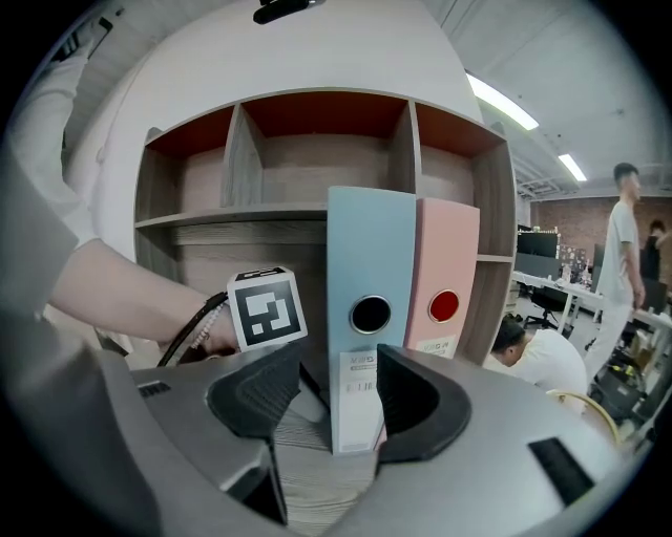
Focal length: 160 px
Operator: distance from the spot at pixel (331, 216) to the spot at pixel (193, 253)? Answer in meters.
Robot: Approximately 0.473 meters.
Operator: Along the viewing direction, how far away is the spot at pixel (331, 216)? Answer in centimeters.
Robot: Approximately 9.7 centimeters.
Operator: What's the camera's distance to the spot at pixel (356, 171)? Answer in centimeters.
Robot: Approximately 33.1 centimeters.
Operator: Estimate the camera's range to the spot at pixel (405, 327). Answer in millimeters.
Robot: Approximately 116 millimeters.
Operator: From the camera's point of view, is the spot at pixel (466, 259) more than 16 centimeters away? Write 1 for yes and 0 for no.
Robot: 0
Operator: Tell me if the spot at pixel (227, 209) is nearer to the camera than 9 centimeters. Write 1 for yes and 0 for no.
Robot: 0
